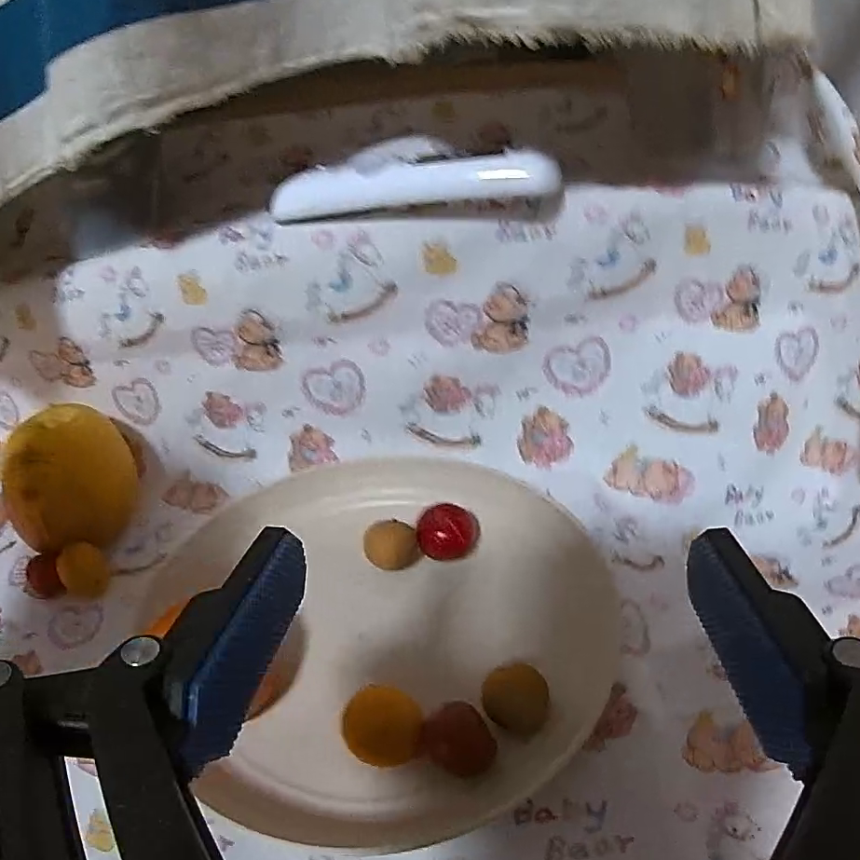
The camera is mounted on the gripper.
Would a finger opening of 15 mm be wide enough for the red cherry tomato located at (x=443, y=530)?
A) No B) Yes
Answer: A
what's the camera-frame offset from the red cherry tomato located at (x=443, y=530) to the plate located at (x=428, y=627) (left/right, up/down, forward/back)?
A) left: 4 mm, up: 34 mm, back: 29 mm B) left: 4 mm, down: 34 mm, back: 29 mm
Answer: B
